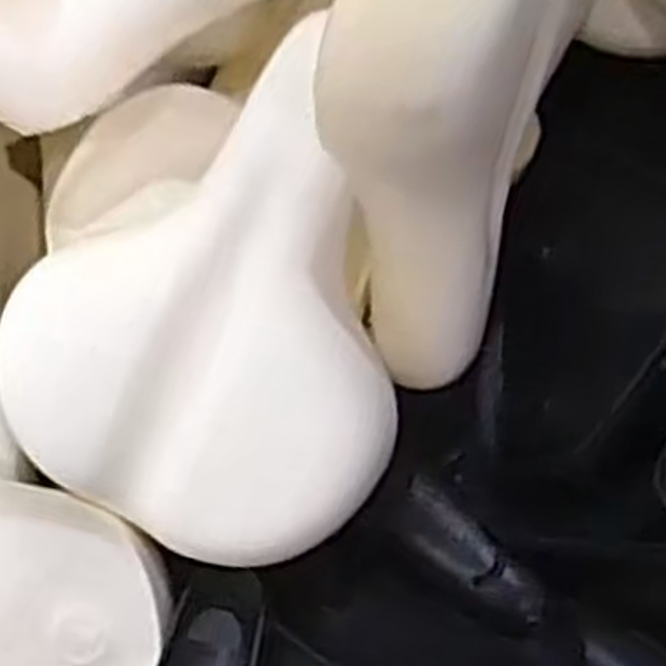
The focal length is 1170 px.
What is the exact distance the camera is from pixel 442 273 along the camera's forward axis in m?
0.55

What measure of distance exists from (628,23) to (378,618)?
320mm

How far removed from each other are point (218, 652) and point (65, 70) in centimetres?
29.2

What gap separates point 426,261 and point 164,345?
12.7 cm

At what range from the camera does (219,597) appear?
0.57 m

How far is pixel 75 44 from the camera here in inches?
21.95

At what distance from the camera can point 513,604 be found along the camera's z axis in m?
0.58

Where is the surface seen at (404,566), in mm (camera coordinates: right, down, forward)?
(36, 120, 598)

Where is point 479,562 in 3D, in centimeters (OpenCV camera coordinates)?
(7.2, 11.4, 58.2)

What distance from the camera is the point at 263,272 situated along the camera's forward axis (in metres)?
0.53

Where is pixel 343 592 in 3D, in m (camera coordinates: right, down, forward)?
(0.005, 0.135, 0.607)

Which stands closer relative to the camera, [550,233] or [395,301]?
[395,301]

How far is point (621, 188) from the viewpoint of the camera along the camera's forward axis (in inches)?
24.00

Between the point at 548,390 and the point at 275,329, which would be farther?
the point at 548,390

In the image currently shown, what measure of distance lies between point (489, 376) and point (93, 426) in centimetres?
22.5

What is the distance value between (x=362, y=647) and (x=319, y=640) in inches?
0.90

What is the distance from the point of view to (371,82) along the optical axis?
0.45 metres

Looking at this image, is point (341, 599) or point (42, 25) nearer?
point (42, 25)

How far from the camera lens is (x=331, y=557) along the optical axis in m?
0.61

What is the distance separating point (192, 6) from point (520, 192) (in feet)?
0.67

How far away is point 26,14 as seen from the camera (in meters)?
0.55
